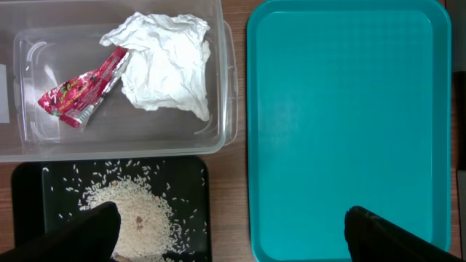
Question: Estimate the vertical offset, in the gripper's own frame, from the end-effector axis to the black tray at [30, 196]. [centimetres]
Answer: Move 16.8 cm down.

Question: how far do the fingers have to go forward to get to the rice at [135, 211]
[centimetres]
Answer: About 19.9 cm along the axis.

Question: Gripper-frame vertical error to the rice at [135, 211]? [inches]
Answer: Shift 7.7 in down.

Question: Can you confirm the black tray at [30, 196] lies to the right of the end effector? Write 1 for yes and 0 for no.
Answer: 0

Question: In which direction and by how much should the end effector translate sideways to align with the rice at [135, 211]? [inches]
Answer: Around 5.9 in to the left.

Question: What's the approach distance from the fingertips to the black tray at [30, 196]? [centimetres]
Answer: 19.9 cm along the approach axis.

